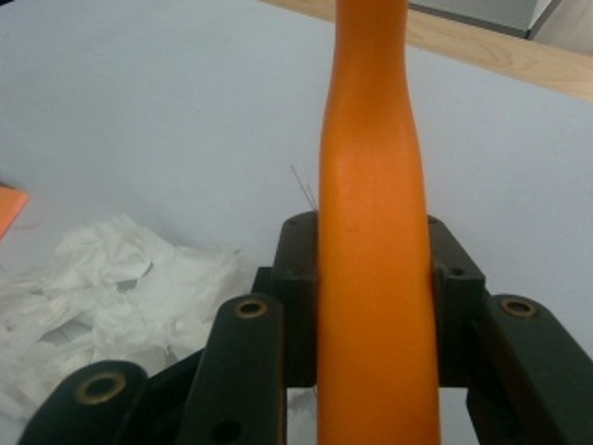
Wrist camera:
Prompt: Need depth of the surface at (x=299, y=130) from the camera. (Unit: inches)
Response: 10.1 inches from the camera.

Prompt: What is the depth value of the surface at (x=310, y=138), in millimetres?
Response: Depth: 252 millimetres.

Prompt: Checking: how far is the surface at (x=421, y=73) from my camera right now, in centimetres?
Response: It's about 28.7 centimetres away.

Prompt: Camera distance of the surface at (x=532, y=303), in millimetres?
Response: About 71 millimetres.

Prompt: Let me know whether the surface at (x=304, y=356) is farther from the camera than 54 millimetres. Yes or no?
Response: Yes

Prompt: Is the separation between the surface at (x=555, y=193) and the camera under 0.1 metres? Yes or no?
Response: No

